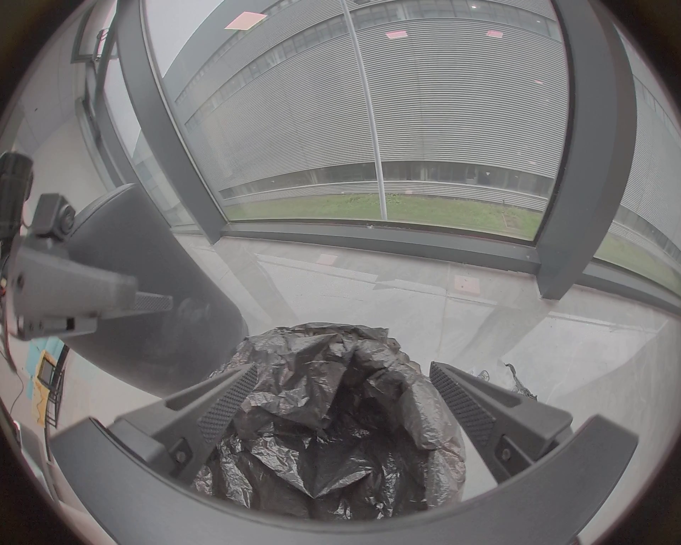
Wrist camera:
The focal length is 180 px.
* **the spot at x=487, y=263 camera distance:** 0.419 meters
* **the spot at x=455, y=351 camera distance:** 0.325 meters
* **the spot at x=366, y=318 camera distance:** 0.424 meters
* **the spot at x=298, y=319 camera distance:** 0.456 meters
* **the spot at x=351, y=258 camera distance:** 0.571 meters
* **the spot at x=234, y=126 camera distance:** 0.502 meters
